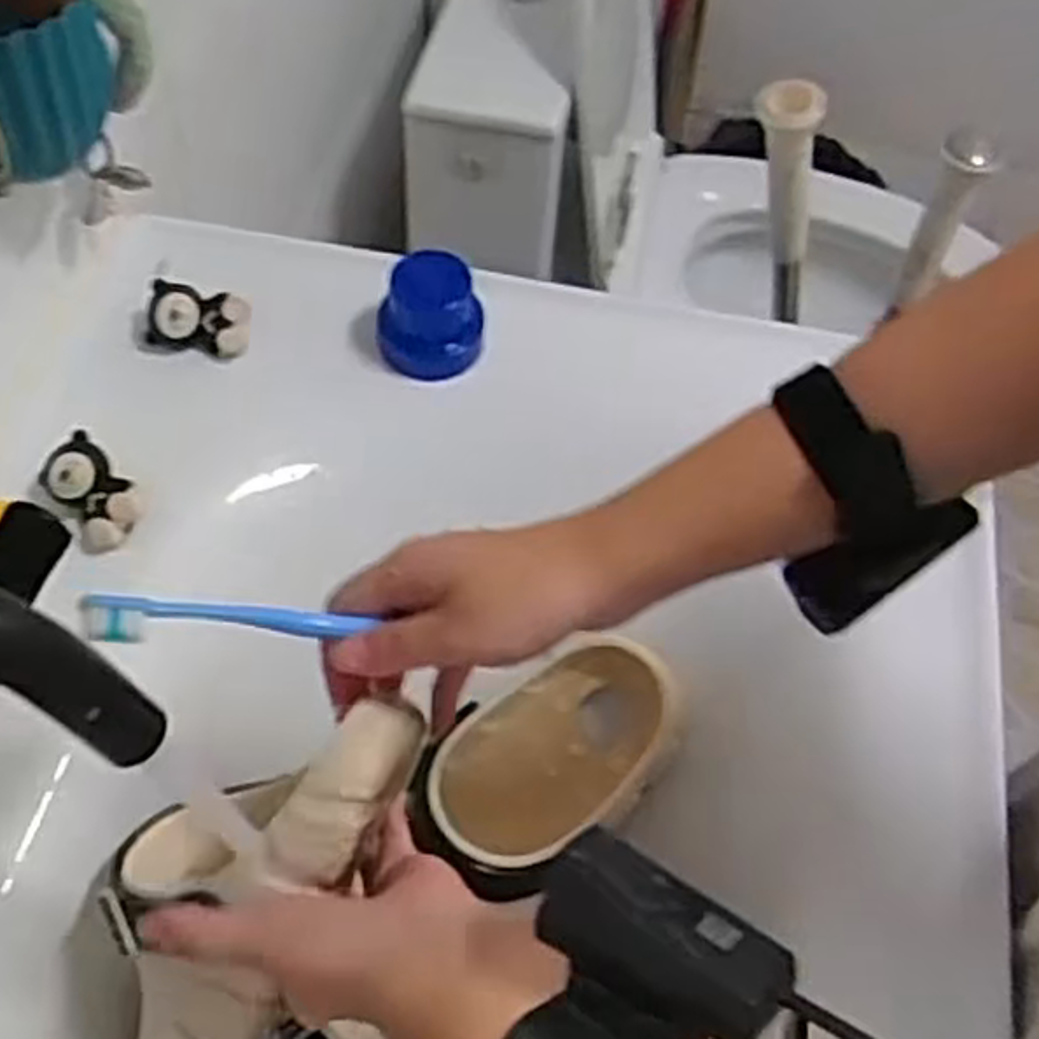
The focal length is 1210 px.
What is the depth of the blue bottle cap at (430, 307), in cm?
66.8
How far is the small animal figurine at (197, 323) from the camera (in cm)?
67.4
